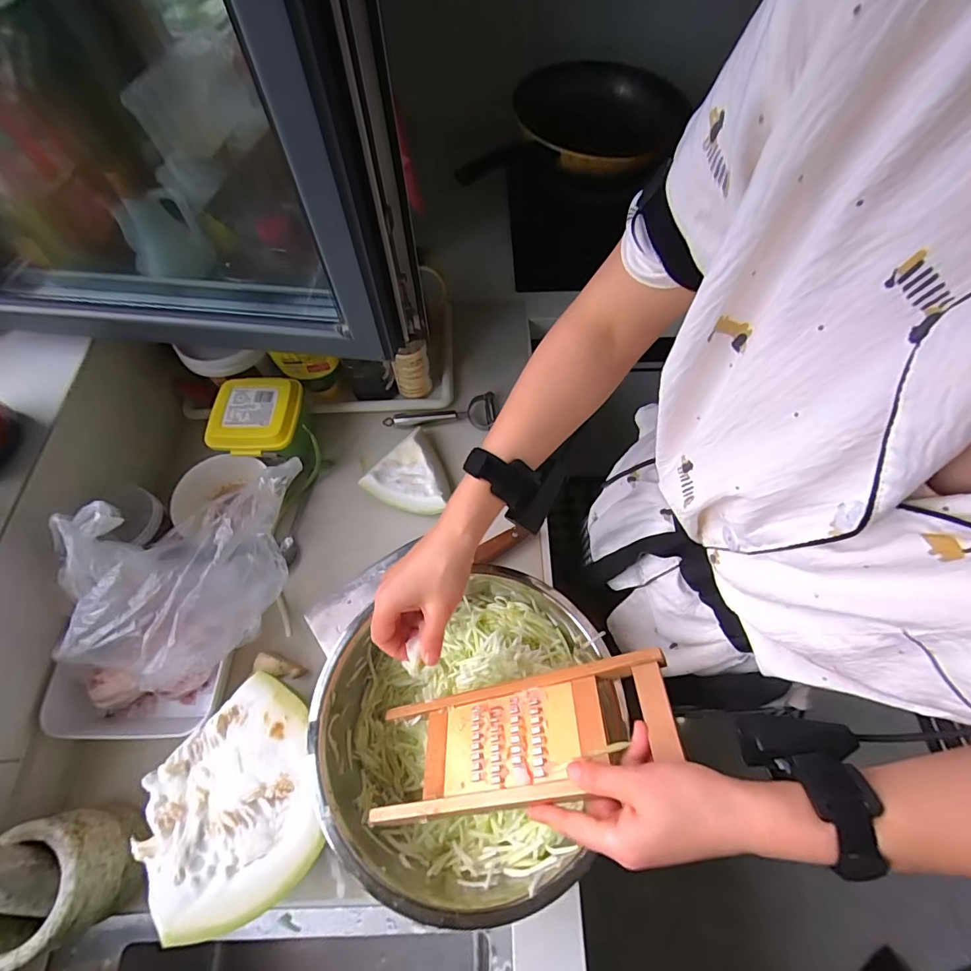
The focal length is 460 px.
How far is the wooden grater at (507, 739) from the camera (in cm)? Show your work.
Edges: (368, 814), (680, 741)
True span ≈ 27.1 cm
Apparent span = √((680 − 368)² + (814 − 741)²) = 320 px
Depth = focal length × true span ÷ apparent span = 460 × 27.1 ÷ 320 = 39.0 cm
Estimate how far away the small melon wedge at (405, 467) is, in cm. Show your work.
Edges: (370, 494), (430, 439)
True span ≈ 11.5 cm
Apparent span = √((430 − 370)² + (494 − 439)²) = 81 px
Depth = focal length × true span ÷ apparent span = 460 × 11.5 ÷ 81 = 65.3 cm
